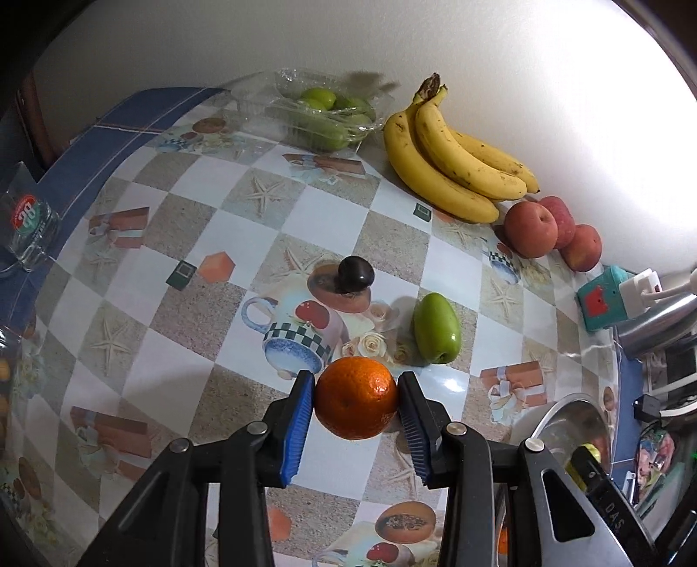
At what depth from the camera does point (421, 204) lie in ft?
0.918

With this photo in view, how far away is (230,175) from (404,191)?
0.628ft

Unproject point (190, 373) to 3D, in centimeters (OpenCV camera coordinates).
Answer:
(-11.9, 4.8, 16.5)

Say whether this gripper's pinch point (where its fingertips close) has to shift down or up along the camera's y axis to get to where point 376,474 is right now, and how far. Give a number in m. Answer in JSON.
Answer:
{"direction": "down", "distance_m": 0.089}

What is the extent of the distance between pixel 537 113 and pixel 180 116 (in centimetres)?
52.2

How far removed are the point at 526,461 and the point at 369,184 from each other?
0.917 ft

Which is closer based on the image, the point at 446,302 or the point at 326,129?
the point at 446,302

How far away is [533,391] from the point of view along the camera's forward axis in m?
0.226

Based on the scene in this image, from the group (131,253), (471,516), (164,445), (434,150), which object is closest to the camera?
(471,516)

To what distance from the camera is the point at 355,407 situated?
105 millimetres

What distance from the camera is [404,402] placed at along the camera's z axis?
0.101 m

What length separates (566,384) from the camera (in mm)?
239

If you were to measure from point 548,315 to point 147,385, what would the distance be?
1.372ft

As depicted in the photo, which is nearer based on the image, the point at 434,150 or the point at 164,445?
the point at 164,445

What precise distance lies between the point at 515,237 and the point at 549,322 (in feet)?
0.371

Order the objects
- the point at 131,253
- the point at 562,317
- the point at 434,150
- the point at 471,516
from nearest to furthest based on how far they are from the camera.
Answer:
the point at 471,516, the point at 131,253, the point at 434,150, the point at 562,317

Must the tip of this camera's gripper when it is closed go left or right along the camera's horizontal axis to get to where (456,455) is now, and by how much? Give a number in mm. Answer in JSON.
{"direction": "right", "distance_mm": 31}

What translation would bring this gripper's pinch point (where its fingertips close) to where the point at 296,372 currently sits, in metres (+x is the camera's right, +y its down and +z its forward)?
(-0.040, 0.012, 0.056)

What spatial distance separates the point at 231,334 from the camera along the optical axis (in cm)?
18.4

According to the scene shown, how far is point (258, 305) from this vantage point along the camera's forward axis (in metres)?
0.197

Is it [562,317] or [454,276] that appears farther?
[562,317]

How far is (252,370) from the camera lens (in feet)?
0.586

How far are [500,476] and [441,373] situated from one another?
0.153m

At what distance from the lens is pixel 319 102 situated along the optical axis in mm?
278

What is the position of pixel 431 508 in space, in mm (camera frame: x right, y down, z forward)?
(64, 164, 165)

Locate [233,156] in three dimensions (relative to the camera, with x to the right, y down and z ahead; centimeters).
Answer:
(-13.3, -16.8, 24.3)

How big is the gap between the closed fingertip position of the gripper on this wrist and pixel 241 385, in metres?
0.092
